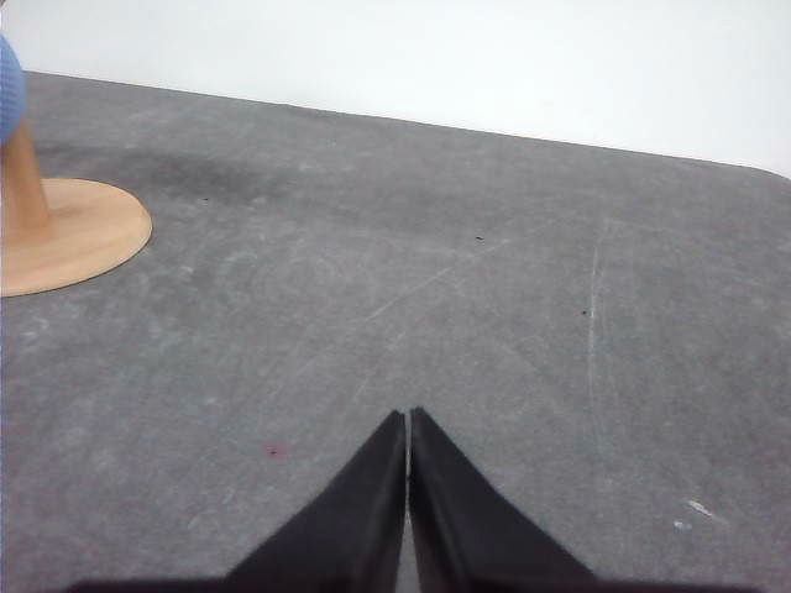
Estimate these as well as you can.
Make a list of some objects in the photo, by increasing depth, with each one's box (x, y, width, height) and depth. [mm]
blue round object: [0, 35, 26, 108]; 295 mm
wooden stand: [1, 120, 151, 176]; 372 mm

